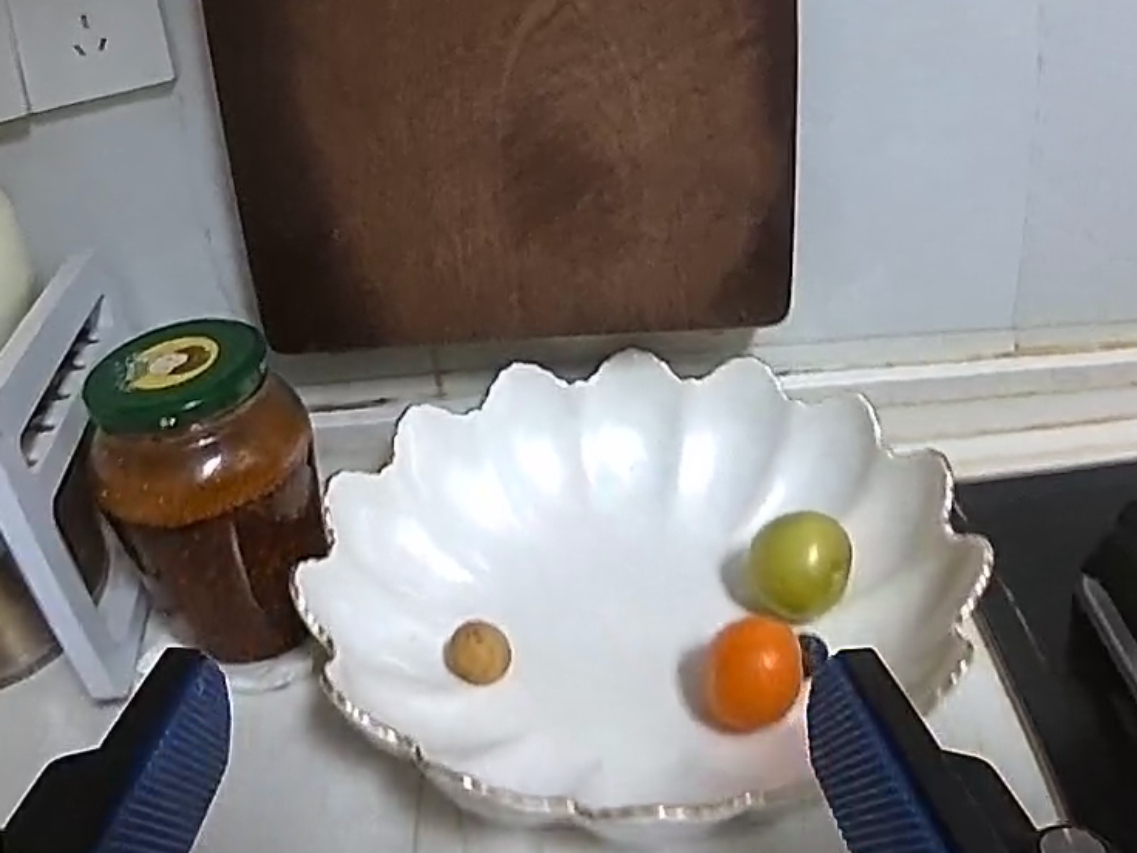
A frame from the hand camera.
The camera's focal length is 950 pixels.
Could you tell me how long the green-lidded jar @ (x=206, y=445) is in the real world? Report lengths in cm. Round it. about 16 cm
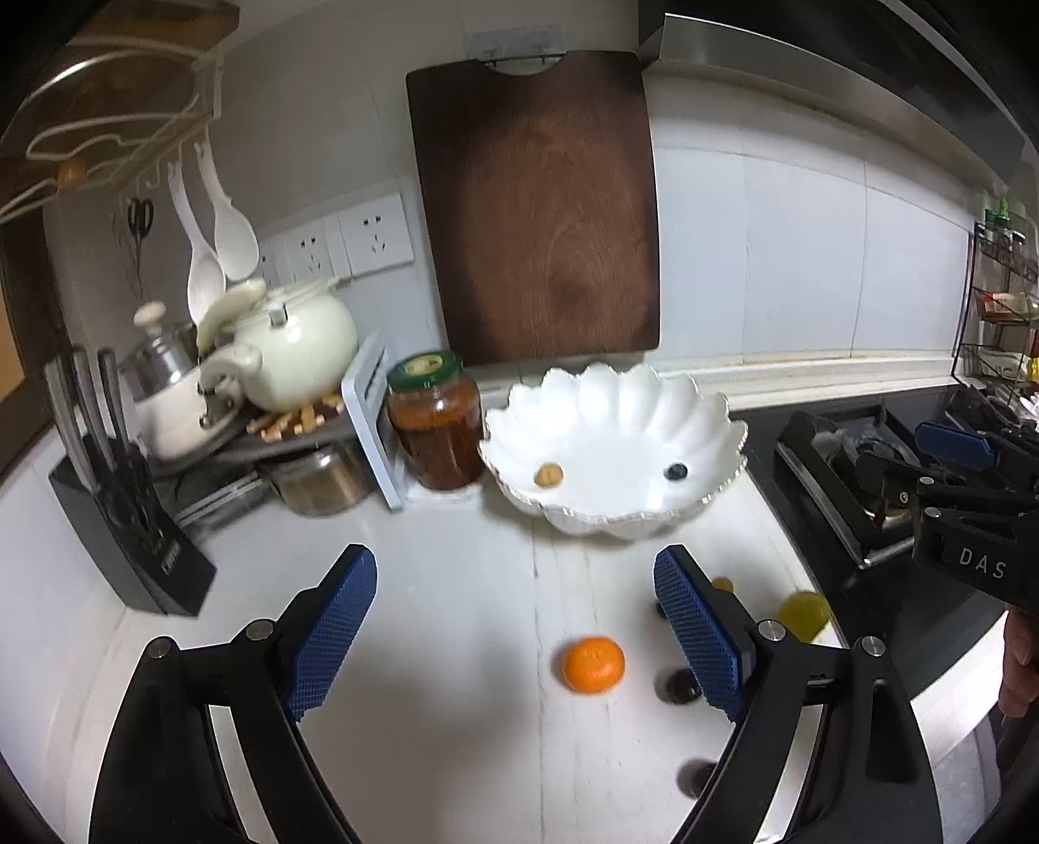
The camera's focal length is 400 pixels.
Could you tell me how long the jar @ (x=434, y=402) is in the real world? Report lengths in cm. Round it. about 16 cm
